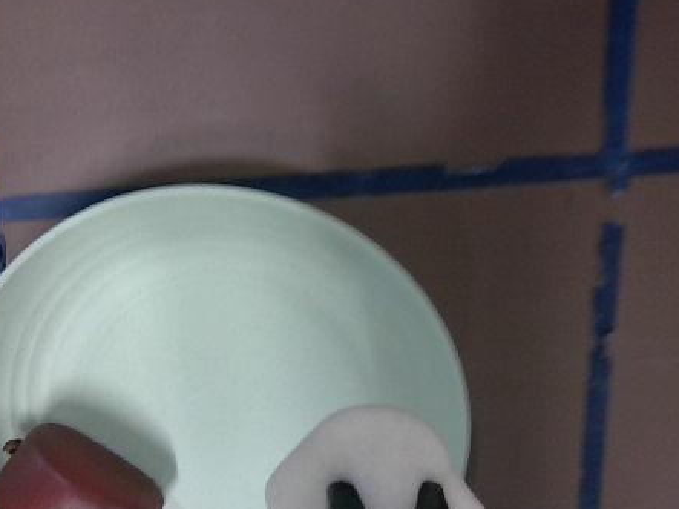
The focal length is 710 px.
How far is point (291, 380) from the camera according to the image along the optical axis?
290 mm

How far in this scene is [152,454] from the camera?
29.9cm

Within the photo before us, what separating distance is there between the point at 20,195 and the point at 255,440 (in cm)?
13.6

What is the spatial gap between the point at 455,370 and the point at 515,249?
0.053 m

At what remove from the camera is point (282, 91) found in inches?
10.20

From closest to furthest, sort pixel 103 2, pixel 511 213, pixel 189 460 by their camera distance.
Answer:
pixel 103 2, pixel 511 213, pixel 189 460

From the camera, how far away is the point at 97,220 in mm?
253

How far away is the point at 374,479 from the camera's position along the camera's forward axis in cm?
14.7

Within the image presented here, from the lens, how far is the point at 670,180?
26.8 centimetres

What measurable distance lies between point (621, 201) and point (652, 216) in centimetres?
1.4

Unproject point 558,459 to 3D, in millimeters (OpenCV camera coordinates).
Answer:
(94, 87, 302)

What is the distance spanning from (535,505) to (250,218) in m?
0.178

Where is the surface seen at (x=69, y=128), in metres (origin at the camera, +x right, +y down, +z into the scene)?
(-0.100, -0.047, 0.263)

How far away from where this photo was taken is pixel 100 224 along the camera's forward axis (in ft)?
0.838

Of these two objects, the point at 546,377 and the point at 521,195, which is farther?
the point at 546,377

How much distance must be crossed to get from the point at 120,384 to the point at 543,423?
0.177 m

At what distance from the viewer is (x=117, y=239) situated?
0.861 ft

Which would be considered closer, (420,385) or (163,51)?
(163,51)

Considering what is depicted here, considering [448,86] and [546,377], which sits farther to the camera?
[546,377]

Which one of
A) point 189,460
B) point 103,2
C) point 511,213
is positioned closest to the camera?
point 103,2

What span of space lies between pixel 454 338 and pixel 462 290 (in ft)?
0.067

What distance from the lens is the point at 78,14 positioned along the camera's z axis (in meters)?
0.251

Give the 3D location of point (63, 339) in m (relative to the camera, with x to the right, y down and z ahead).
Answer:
(-0.110, 0.034, 0.282)
